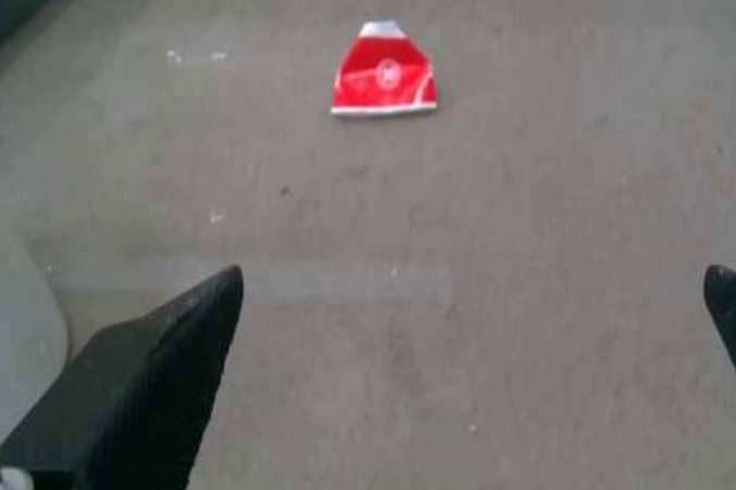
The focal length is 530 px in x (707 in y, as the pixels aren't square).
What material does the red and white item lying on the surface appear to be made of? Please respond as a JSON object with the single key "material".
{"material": "thin paper, foil or plastic packaging"}
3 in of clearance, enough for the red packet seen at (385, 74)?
nope
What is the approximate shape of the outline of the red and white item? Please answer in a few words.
Roughly a trapezoid, narrower at the top
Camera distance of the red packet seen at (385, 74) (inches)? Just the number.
32.3
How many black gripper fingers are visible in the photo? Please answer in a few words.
Two gripper fingers
